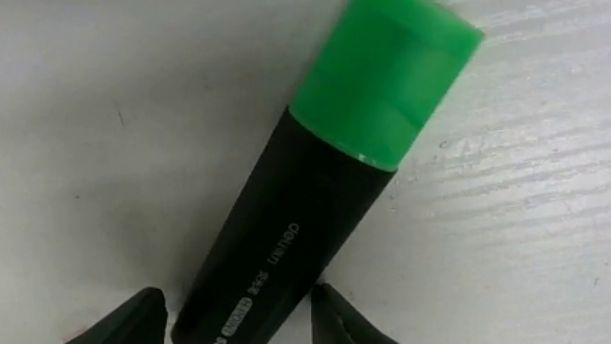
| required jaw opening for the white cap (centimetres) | not in frame |
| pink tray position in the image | pink tray not visible |
| green cap position in the image | x=385, y=72 |
